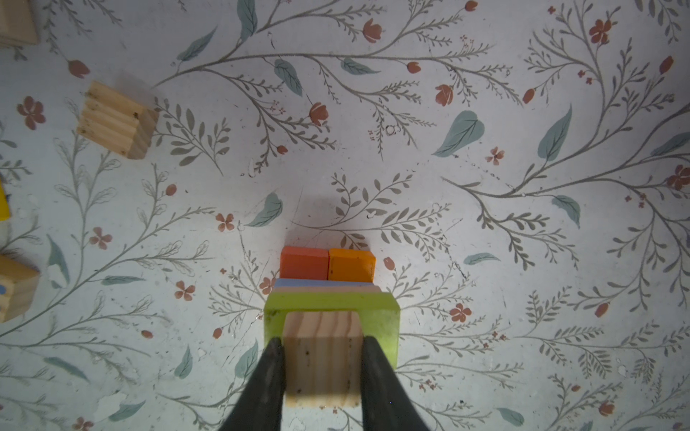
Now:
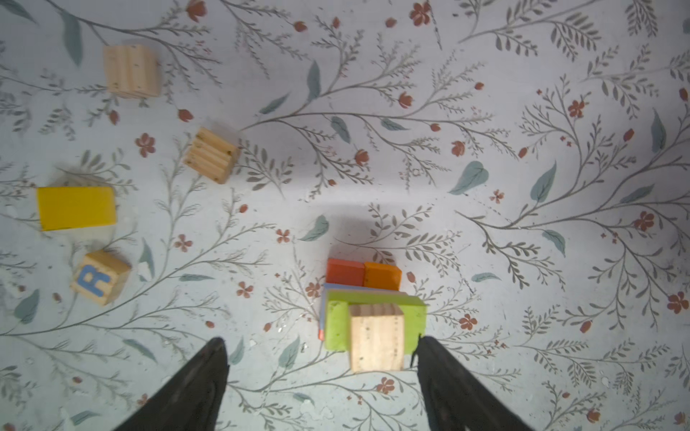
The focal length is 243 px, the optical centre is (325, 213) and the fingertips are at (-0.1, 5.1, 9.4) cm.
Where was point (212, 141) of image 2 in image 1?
[111, 100]
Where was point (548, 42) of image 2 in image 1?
out of view
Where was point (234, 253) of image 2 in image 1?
[166, 246]
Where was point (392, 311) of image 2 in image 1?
[346, 326]
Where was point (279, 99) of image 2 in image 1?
[202, 39]
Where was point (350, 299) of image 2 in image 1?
[298, 304]
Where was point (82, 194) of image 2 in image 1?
out of view
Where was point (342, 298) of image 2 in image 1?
[287, 304]
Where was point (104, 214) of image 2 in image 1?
out of view
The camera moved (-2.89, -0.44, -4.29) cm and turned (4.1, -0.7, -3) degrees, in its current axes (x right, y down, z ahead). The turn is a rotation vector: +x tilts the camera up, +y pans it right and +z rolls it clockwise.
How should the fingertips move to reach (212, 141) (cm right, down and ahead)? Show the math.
In image 1: (111, 100)
Lens distortion: small
Without the rotation = (111, 100) rotated by (-4.1, 0.7, 3) degrees = (128, 111)
Disparity in x = 128 - 212 = -84 px
Pixels from centre = 128 - 325 = -197 px
Depth = (focal length × move right - pixels from centre × move ahead) / disparity = (243 × (-2.89) - (-197) × (-4.29)) / (-84) = (-702.27 - 845.13) / (-84) = -1547.4 / (-84) = 18.4 cm
Right of the camera ≈ -8.5 cm
Down from the camera ≈ -5.1 cm
Offset = (right, down, depth) - fingertips = (-8.5, -5.1, 18.4) - (-0.1, 5.1, 9.4) = (-8.4, -10.2, 9.0) cm
Is that point where the fingertips would close? no
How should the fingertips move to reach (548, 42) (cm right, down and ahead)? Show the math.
In image 1: out of view, so can't triangulate
Depth by eye ≈ 18.7 cm
Right of the camera ≈ 17.3 cm
Down from the camera ≈ -12.3 cm
Offset = (right, down, depth) - fingertips = (17.3, -12.3, 18.7) - (-0.1, 5.1, 9.4) = (17.4, -17.4, 9.3) cm
Is that point where the fingertips would close? no
